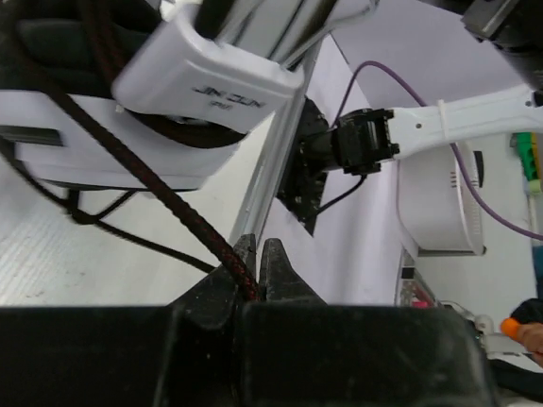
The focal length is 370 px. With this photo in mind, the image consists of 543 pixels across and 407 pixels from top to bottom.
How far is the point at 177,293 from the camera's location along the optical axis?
0.370m

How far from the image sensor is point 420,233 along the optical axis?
2.907ft

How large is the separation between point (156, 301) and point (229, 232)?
12.3cm

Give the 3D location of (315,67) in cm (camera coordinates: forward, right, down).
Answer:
(66.6, 8.0, -24.5)

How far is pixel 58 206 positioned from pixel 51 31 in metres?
0.189

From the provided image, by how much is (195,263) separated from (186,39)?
32.2cm

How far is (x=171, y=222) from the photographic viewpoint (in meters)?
0.377

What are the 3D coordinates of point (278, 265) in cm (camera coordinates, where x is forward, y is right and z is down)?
(10.8, 0.2, 1.8)

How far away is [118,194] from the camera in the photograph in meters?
0.334

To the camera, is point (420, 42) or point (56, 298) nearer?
point (56, 298)

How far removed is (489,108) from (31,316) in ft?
1.667

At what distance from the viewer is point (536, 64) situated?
0.174m

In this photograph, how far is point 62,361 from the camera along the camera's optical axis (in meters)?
0.032

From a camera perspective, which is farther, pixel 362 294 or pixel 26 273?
pixel 362 294

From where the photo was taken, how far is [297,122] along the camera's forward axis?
1.933 feet

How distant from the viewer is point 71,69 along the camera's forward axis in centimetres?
14.1

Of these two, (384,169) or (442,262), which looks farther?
(442,262)
